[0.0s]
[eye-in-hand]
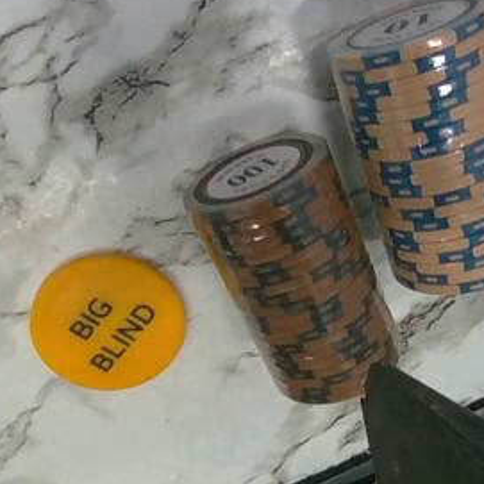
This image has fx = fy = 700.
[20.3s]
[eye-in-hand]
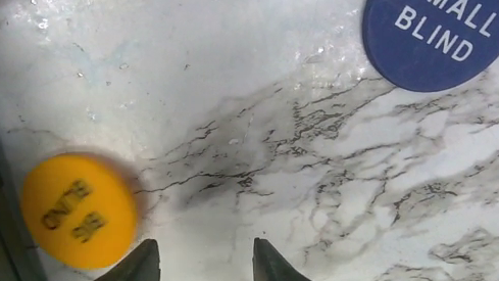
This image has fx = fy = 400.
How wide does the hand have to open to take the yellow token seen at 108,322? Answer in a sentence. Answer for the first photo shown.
It measures about 49 mm.

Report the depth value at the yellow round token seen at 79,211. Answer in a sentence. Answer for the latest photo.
The yellow round token seen at 79,211 sits about 156 mm away.

